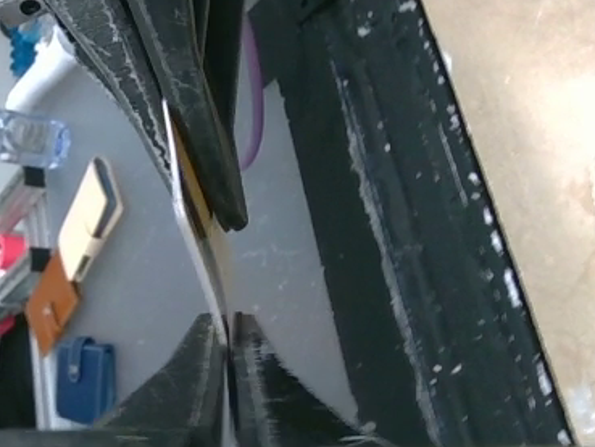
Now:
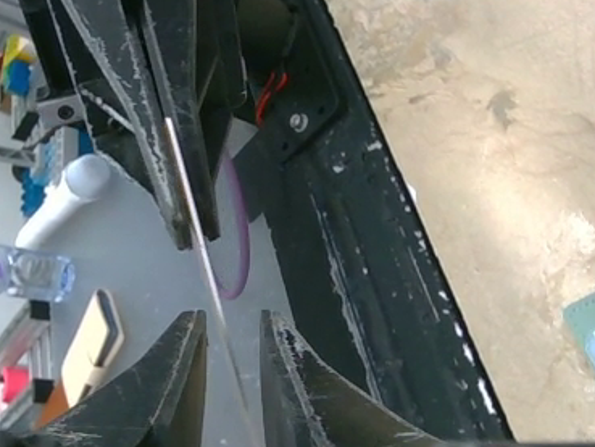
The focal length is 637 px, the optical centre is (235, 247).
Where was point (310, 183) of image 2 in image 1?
[330, 46]
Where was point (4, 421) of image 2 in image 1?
[1, 289]
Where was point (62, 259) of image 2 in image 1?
[55, 123]
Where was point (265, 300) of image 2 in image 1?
[276, 175]
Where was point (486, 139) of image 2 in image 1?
[541, 0]
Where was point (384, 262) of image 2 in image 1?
[410, 138]
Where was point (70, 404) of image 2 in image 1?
[68, 280]
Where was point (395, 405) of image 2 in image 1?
[411, 291]
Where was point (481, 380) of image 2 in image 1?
[508, 270]
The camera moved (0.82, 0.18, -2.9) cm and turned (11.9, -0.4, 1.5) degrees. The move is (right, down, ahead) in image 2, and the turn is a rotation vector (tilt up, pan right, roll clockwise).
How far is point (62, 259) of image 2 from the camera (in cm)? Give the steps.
Same point in image 1: (55, 123)
Lens distortion: small
Corrected for the turn = (55, 123) rotated by (-11.9, 0.4, -1.5) degrees = (62, 262)
Shift in y = 262 − 259 = 3 px, too small to triangulate
Depth ≈ 76.6 cm
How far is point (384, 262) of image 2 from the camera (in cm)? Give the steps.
Same point in image 1: (410, 138)
Lens distortion: small
Corrected for the turn = (410, 138) rotated by (-11.9, 0.4, -1.5) degrees = (411, 267)
Shift in x = 411 − 384 = 27 px
Pixels from centre = 411 − 235 = 176 px
Depth = (focal length × move right − pixels from centre × move ahead) ÷ shift = (637 × 0.82 − 176 × (-2.9)) ÷ 27 = (522.34 − (-510.4)) ÷ 27 = 1032.74 ÷ 27 = 38.2 cm
